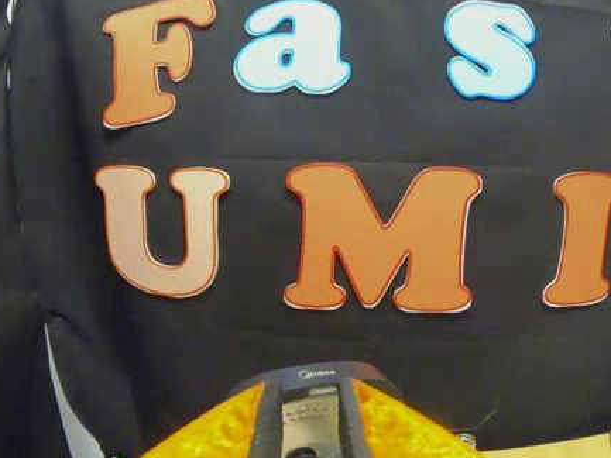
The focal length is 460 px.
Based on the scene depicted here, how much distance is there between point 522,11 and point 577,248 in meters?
0.57

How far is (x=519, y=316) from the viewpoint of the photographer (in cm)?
82.7

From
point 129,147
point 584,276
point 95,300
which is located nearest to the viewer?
point 584,276

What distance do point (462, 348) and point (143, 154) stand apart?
0.81 meters

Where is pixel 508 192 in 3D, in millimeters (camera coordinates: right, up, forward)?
(390, 74, 801)

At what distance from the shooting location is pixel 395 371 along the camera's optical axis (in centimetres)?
87.2

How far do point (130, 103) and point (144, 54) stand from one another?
12.8 centimetres

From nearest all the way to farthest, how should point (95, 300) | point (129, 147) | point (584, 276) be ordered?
point (584, 276) < point (129, 147) < point (95, 300)

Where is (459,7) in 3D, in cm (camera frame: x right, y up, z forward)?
(31.7, 50.2, 77.3)

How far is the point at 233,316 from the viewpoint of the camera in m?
0.92

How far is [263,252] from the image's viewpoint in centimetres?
88.3

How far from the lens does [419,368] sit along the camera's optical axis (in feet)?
2.84

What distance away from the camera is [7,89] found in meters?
0.91

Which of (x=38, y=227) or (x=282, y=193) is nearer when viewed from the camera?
(x=282, y=193)

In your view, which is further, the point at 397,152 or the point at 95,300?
the point at 95,300

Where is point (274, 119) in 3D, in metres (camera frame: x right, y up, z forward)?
(-0.060, 0.242, 0.850)

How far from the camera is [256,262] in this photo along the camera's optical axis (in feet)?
2.92

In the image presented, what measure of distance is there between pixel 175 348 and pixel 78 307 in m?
0.29

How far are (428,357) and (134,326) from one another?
67.2 cm

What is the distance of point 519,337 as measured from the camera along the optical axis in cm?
83.2

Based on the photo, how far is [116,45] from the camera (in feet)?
2.87

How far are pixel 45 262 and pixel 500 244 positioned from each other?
1.03 meters

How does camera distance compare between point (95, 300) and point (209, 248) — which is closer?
point (209, 248)
